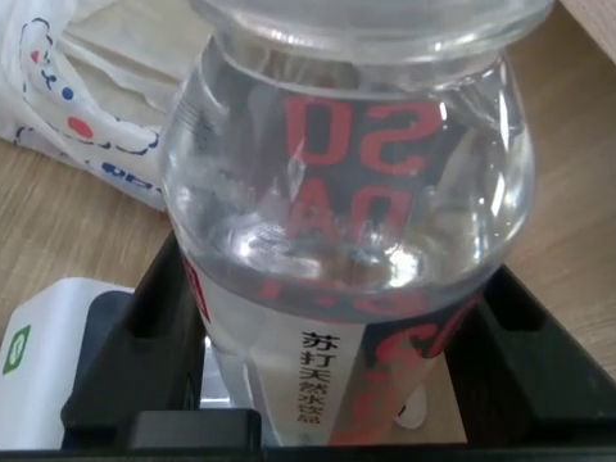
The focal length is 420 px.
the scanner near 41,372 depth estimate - 14.4 cm.
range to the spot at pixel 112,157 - 23.0 cm.
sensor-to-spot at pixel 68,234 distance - 23.3 cm.
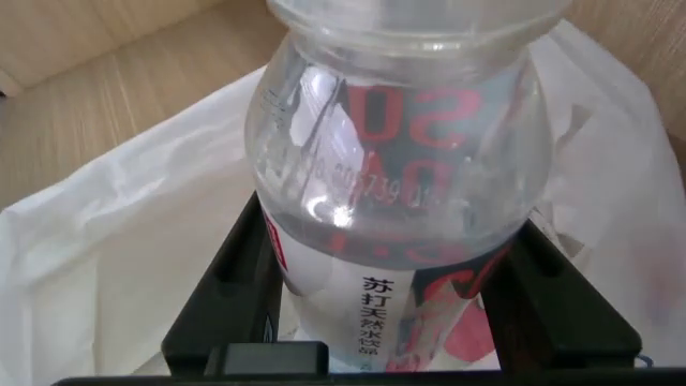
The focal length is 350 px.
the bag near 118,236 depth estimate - 20.1 cm.
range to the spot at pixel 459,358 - 18.3 cm.
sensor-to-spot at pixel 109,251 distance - 20.2 cm.
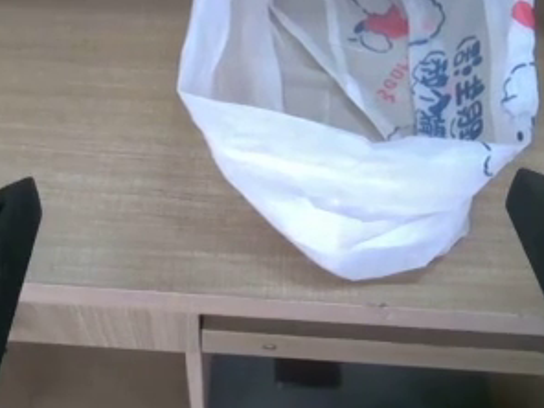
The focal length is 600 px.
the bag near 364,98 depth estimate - 46.9 cm.
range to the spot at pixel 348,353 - 49.2 cm.
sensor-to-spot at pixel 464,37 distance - 48.7 cm.
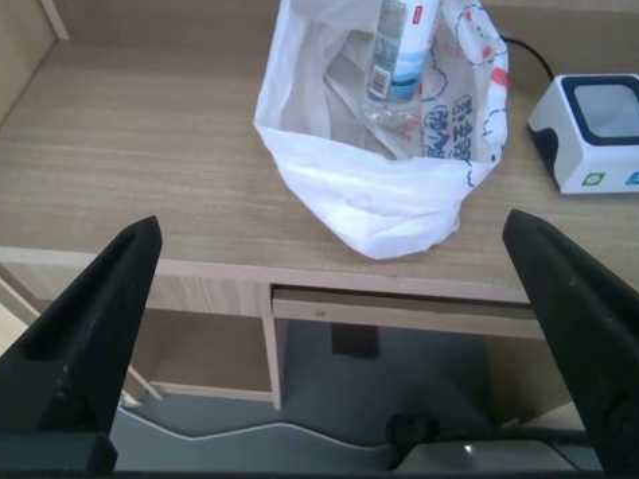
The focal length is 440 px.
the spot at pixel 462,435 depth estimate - 98.2 cm.
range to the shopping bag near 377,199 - 37.4 cm.
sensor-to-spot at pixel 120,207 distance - 41.7 cm.
